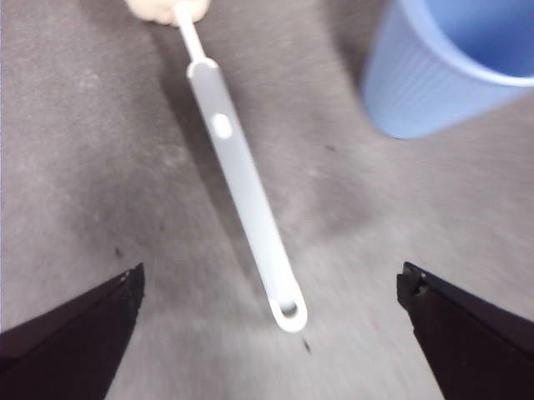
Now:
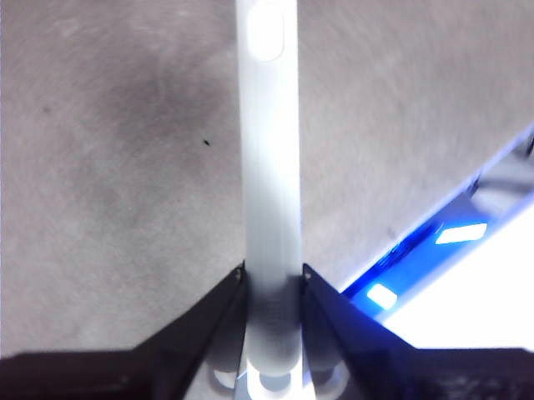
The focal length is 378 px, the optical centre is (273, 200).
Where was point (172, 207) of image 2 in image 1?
out of view
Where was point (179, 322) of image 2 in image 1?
on the gripper
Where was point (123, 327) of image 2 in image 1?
out of view
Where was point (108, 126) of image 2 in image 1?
[191, 292]
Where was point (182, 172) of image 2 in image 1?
[265, 378]
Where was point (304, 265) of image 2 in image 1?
on the gripper
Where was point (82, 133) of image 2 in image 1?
[155, 294]
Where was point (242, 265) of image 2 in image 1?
on the gripper
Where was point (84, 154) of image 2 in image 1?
[150, 322]
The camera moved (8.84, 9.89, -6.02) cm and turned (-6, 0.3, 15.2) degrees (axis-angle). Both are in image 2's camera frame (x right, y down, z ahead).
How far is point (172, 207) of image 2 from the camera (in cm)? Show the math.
Match in image 1: out of view, so can't triangulate
Depth by eye ≈ 28.8 cm
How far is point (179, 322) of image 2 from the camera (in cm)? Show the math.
Match in image 1: it moves with the camera, so can't triangulate
Depth by eye ≈ 9.1 cm
